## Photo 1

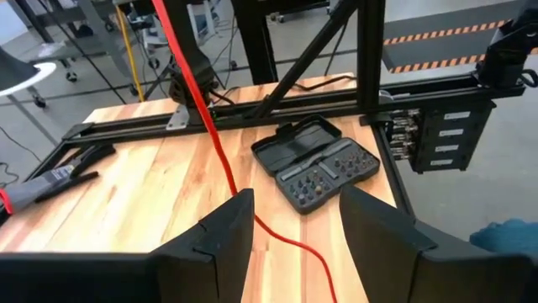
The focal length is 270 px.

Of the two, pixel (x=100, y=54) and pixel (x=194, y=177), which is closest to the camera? Pixel (x=194, y=177).
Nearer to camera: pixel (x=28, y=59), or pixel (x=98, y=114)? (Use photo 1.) Pixel (x=98, y=114).
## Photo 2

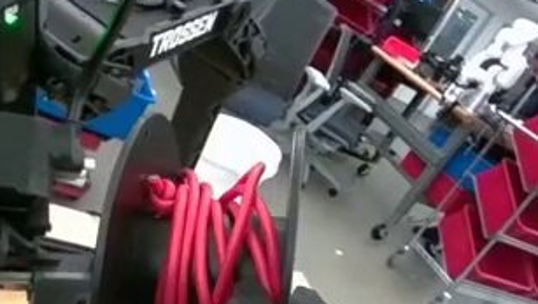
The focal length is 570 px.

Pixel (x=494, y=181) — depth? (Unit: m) Roughly 3.35 metres.
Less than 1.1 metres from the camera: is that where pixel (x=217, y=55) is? Yes.
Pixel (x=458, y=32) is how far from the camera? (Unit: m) Roughly 5.33 metres.
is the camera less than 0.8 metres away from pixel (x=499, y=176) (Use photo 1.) No.
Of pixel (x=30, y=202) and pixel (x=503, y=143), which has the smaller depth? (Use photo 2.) Pixel (x=30, y=202).
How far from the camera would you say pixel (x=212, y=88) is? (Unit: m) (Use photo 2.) Roughly 0.60 metres.
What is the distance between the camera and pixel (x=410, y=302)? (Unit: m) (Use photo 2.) Roughly 3.24 metres.
